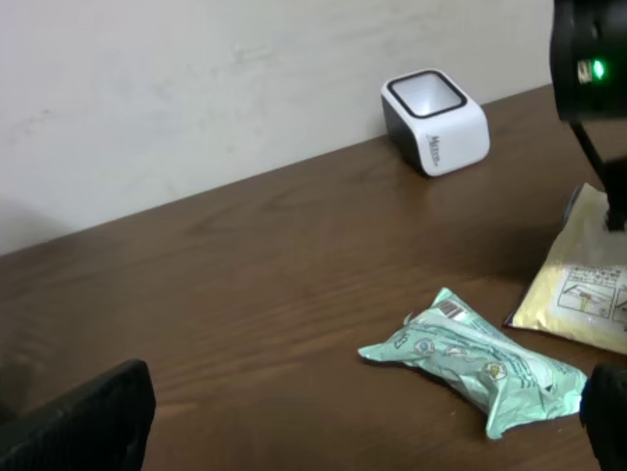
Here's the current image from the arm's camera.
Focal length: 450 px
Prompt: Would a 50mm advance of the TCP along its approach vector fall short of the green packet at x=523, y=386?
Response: yes

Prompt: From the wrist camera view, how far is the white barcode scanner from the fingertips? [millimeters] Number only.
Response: 415

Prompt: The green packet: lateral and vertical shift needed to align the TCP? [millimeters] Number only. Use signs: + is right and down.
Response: +86, +111

